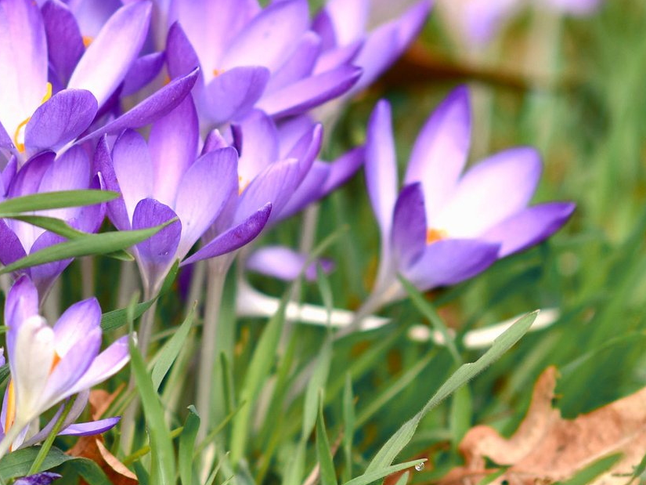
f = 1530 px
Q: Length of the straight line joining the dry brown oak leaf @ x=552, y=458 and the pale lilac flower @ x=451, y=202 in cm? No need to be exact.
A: 6
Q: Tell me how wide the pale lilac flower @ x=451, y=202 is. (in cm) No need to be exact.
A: 5
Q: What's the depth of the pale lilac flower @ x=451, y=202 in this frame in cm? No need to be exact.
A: 36
